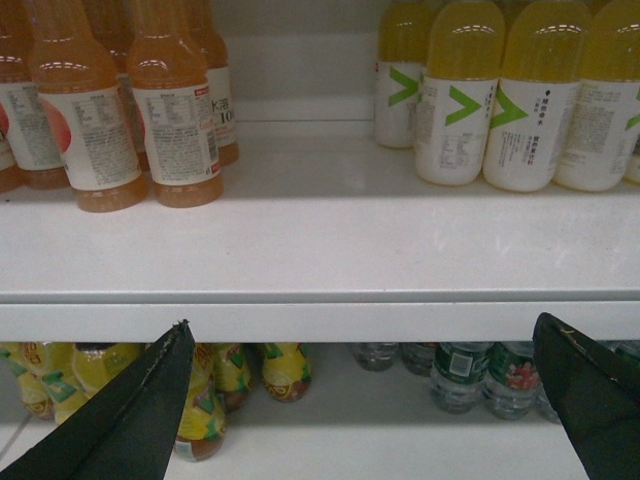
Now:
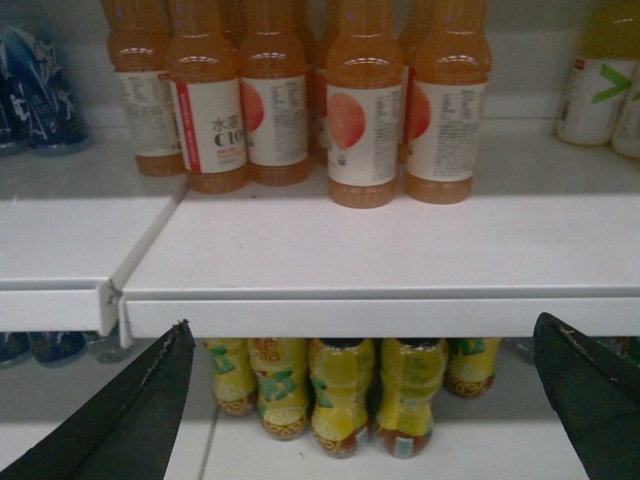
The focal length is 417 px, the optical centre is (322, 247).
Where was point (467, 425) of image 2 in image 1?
[272, 430]
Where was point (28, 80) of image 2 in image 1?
out of view
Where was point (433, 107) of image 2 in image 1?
[142, 111]
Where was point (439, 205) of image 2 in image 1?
[178, 209]
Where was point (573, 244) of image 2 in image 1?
[265, 250]
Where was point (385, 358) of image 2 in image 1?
hidden
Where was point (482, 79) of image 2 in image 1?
[186, 83]
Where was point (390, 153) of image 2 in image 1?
[113, 158]
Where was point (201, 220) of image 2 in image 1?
out of view
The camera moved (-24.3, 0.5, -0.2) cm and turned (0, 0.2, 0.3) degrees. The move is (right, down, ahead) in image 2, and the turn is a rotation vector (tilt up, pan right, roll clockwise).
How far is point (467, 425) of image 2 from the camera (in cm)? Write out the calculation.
Match in image 1: (272, 430)
Lens distortion: small
Without the rotation = (272, 430) rotated by (0, -0.2, -0.3) degrees = (271, 430)
Parallax in x = 271 - 467 = -196 px
Pixels from centre = 271 - 322 = -51 px
Depth = (focal length * move right - pixels from centre * move ahead) / parallax = (417 * (-24.3) - (-51) * (-0.2)) / (-196) = (-10133.1 - 10.2) / (-196) = -10143.3 / (-196) = 51.8 cm
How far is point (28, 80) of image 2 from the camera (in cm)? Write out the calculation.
Match in image 1: out of view, so can't triangulate
Depth by eye ~ 46.8 cm
